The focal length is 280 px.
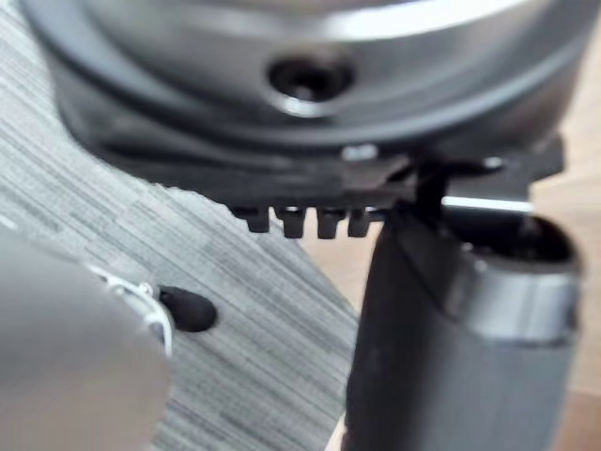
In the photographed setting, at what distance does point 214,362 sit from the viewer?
1.870ft

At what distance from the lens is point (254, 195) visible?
0.240 ft

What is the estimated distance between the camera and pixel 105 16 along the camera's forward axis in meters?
0.037

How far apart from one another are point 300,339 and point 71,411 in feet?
1.781

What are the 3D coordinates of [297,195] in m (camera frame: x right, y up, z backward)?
(-0.004, 0.012, -0.074)

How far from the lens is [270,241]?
25.33 inches

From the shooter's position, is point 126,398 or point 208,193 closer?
point 208,193

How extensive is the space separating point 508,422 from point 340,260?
0.491 metres

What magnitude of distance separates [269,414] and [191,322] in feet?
0.827

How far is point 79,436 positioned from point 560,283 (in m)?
0.173

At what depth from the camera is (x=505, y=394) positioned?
1.60 inches

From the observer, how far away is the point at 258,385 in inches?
23.24

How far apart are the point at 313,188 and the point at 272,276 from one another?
582 mm

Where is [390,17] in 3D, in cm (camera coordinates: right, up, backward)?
(1.0, 2.8, -3.5)

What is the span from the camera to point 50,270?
0.384ft

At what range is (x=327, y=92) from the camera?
0.136 ft

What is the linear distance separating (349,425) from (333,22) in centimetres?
7.8

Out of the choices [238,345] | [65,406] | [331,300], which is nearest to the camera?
[65,406]

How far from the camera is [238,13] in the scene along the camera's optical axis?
0.035m

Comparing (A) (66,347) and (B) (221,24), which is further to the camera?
(A) (66,347)

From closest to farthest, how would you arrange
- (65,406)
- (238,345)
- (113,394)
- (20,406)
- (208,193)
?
(208,193)
(20,406)
(65,406)
(113,394)
(238,345)

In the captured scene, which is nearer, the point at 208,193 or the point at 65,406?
the point at 208,193

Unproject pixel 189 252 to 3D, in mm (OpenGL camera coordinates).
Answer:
(-257, -18, -586)
